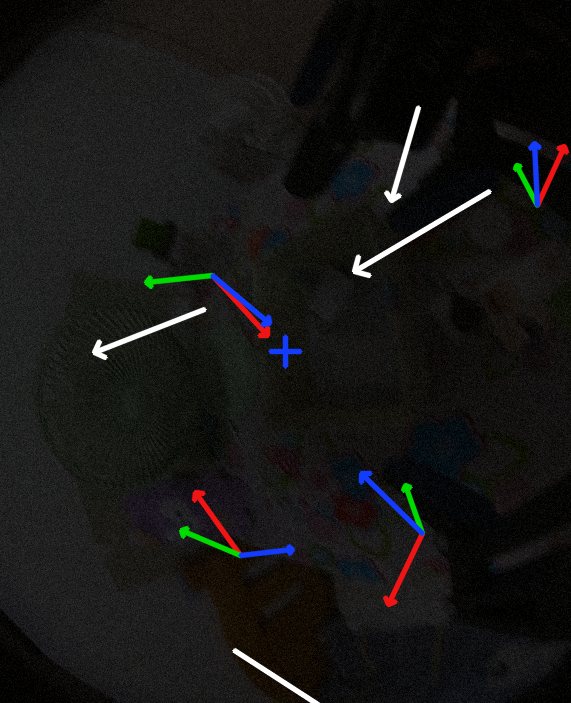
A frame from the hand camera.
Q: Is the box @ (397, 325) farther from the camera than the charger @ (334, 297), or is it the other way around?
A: The charger.
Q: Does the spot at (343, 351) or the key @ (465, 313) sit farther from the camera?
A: The spot at (343, 351).
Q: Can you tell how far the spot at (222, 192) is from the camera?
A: About 69.3 centimeters.
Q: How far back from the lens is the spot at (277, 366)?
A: About 29.4 centimeters.
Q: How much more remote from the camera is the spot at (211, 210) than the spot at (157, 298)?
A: About 16.2 centimeters.
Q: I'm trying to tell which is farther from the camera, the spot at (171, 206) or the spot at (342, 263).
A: The spot at (171, 206).
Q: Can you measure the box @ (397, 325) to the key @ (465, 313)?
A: About 8.8 centimeters.
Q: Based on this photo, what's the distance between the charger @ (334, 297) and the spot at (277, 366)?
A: About 10.0 centimeters.
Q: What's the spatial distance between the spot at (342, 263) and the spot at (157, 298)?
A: About 39.0 centimeters.
